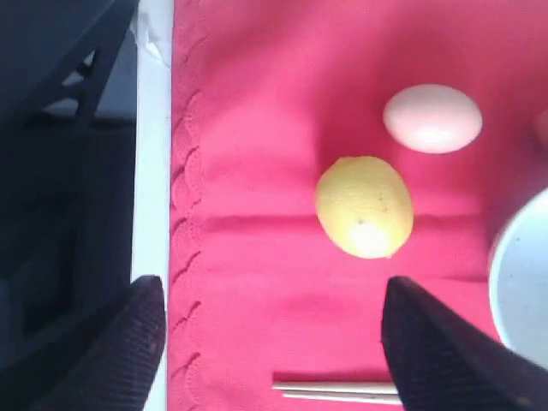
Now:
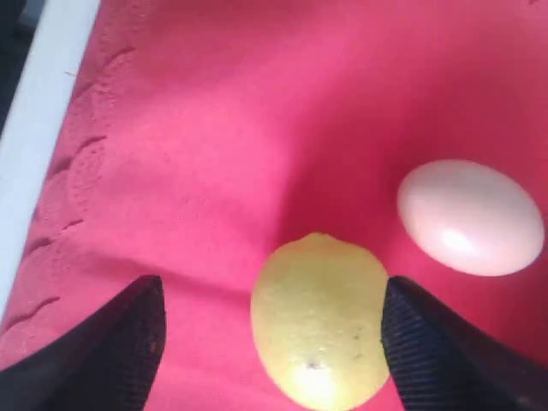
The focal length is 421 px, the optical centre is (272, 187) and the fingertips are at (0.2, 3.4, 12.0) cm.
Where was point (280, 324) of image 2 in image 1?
[336, 208]
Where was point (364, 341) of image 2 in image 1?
[386, 200]
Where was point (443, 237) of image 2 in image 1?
[416, 133]
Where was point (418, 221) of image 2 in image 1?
[399, 129]
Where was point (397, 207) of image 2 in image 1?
[385, 127]
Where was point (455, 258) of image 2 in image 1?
[429, 146]
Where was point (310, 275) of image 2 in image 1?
[344, 175]
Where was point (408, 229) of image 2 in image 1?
[395, 137]
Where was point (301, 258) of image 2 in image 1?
[337, 171]
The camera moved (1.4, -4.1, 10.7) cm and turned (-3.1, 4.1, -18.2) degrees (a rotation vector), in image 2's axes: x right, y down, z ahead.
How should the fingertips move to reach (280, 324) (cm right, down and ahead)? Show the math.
In image 1: (336, 208)
Lens distortion: small
Without the rotation = (336, 208) rotated by (3.1, -4.1, 18.2) degrees = (300, 200)
Disparity in y = 200 − 324 = -124 px
Pixels from centre = 200 − 187 = 13 px
Depth = (focal length × move down − pixels from centre × move ahead) / disparity = (421 × (-4.1) − 13 × 10.7) / (-124) = (-1726.1 − 139.1) / (-124) = -1865.2 / (-124) = 15.0 cm
Right of the camera = (x − centre x) × depth / focal length = (280 − 272) × 15.0 / 421 = 0.3 cm
Down from the camera = (y − centre y) × depth / focal length = (324 − 187) × 15.0 / 421 = 4.9 cm
Offset = (right, down, depth) − fingertips = (0.3, 4.9, 15.0) − (0.2, 3.4, 12.0) = (0.1, 1.5, 3.0) cm
Between the fingers? no
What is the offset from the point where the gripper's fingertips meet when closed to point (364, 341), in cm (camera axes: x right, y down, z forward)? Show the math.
In image 1: (386, 200)
Lens distortion: small
Without the rotation = (386, 200) rotated by (3.1, -4.1, 18.2) degrees = (349, 207)
Disparity in y = 207 − 341 = -134 px
Pixels from centre = 207 − 187 = 20 px
Depth = (focal length × move down − pixels from centre × move ahead) / disparity = (421 × (-4.1) − 20 × 10.7) / (-134) = (-1726.1 − 214) / (-134) = -1940.1 / (-134) = 14.5 cm
Right of the camera = (x − centre x) × depth / focal length = (364 − 272) × 14.5 / 421 = 3.2 cm
Down from the camera = (y − centre y) × depth / focal length = (341 − 187) × 14.5 / 421 = 5.3 cm
Offset = (right, down, depth) − fingertips = (3.2, 5.3, 14.5) − (0.2, 3.4, 12.0) = (3.0, 1.9, 2.5) cm
Between the fingers? no
